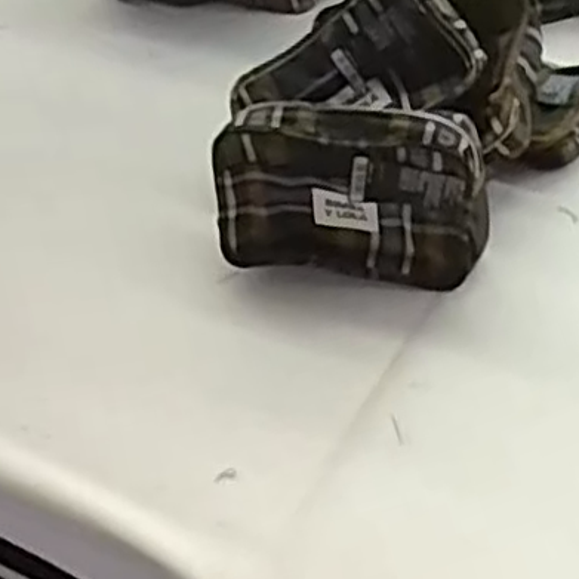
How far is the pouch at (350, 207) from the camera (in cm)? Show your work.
Opposite edges: (213, 181), (489, 202)
Actual span ≈ 20.9 cm
Span in pixels = √((489 − 213)² + (202 − 181)²) = 277 px
Focal length ≈ 960 px
Depth = focal length × actual span ÷ span in pixels = 960 × 20.9 ÷ 277 = 72.4 cm
